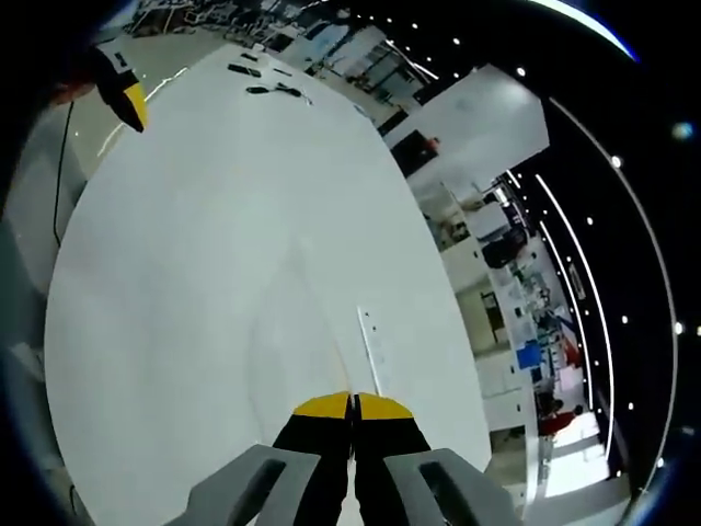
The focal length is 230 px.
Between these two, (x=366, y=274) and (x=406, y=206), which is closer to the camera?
(x=366, y=274)

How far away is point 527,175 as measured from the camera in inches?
162.36

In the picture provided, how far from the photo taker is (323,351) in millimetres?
390

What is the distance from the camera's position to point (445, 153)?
229.1cm

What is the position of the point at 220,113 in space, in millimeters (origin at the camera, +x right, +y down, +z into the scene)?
(-356, -461, 432)

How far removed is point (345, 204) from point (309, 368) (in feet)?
1.505

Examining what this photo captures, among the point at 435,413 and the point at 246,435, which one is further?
the point at 435,413

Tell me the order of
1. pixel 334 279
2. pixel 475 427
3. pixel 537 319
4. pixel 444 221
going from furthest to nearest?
pixel 537 319 → pixel 444 221 → pixel 475 427 → pixel 334 279

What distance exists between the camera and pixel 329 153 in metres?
0.710

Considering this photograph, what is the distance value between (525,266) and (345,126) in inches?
229.60

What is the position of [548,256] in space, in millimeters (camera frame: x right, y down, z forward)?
(4986, -640, 4287)

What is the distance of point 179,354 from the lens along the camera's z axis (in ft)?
0.745

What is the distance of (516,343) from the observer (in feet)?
6.359

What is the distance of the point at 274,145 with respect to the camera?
0.529 m

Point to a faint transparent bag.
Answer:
(301,312)

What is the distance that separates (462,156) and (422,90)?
139.2 centimetres

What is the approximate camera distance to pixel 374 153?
103.1 centimetres

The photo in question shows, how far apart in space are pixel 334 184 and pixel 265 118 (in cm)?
32.2
